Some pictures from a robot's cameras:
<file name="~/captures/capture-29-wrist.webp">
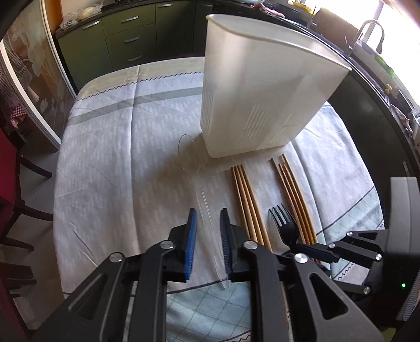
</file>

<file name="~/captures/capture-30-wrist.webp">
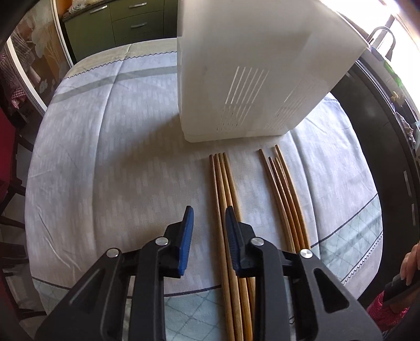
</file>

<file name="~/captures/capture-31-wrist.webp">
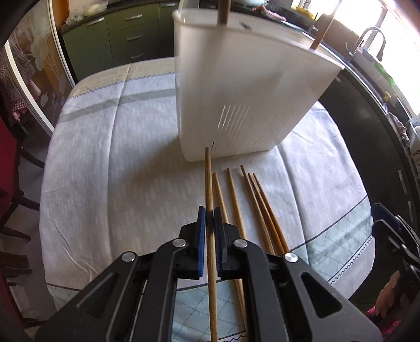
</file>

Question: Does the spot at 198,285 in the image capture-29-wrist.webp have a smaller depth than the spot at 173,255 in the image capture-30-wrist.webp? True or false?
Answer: false

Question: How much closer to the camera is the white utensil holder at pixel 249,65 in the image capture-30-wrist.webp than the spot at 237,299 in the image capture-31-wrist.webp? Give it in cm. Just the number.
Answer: 5.9

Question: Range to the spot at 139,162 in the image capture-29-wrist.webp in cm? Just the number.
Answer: 19.9

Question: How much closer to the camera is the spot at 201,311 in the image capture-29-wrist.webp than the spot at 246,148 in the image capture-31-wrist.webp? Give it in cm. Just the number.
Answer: 6.5

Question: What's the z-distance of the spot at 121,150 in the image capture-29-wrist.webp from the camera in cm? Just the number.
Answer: 20.3

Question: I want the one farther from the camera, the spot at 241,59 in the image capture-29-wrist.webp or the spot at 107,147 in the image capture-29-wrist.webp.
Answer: spot at 107,147 in the image capture-29-wrist.webp

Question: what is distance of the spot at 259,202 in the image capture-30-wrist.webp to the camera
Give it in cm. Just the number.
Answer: 15.4

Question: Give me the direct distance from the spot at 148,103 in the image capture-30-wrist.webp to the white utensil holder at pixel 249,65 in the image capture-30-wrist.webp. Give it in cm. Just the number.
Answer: 14.2

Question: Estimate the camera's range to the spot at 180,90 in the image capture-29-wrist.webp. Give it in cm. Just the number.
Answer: 26.5

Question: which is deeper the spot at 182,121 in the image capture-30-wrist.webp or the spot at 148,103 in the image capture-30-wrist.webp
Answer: spot at 148,103 in the image capture-30-wrist.webp

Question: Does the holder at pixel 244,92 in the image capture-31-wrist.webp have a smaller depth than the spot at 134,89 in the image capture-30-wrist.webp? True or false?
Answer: true

